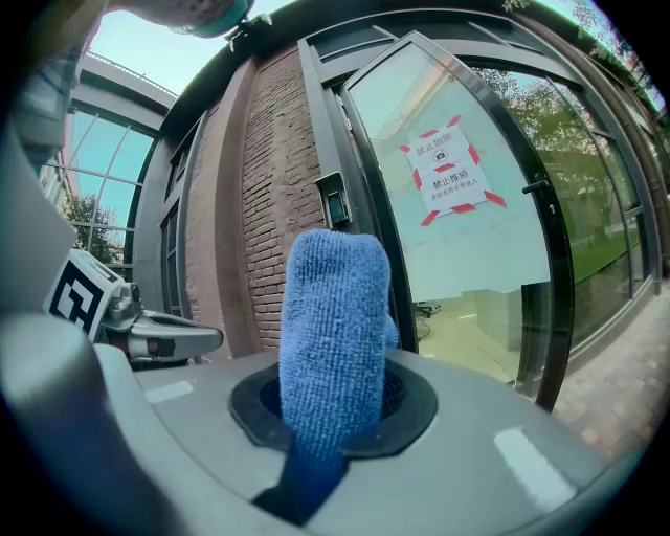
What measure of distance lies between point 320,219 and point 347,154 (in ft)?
1.395

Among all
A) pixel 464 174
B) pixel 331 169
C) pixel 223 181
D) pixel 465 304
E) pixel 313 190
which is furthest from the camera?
pixel 223 181

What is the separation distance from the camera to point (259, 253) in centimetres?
111.0

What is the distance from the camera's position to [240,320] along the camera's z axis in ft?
3.489

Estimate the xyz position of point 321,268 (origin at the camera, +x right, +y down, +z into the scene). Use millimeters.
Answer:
(-6, 2, 65)

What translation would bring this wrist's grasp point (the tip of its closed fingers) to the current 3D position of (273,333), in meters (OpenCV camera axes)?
(-0.451, 0.455, 0.952)

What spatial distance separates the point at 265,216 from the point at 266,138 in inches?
31.73

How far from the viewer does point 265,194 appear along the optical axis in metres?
1.110

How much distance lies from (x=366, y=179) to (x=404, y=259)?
20.80 inches

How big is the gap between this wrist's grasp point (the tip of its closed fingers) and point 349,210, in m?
0.696

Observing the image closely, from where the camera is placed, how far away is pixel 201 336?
0.444 ft

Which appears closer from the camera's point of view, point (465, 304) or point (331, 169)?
point (465, 304)

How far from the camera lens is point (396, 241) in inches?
31.51

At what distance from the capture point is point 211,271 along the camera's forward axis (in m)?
0.986

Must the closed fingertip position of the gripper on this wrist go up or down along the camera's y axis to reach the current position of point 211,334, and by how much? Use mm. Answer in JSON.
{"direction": "down", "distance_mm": 29}

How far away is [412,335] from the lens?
75.0 centimetres

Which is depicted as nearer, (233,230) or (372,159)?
(372,159)

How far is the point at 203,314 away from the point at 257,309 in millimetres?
482

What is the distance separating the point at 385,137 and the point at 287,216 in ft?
2.619

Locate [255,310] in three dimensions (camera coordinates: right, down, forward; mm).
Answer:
(-622, 359, 1122)

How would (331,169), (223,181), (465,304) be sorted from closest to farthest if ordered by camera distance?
(465,304)
(331,169)
(223,181)

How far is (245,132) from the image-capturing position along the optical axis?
4.208 ft

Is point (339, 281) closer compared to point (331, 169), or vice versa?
point (339, 281)

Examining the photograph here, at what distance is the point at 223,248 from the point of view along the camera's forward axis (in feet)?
3.467

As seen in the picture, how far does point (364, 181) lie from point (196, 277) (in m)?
1.504

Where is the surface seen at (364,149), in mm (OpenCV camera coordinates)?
(183, -739, 878)

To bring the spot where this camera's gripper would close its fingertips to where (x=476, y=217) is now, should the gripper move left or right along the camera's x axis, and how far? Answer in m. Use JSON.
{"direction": "right", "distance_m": 0.585}
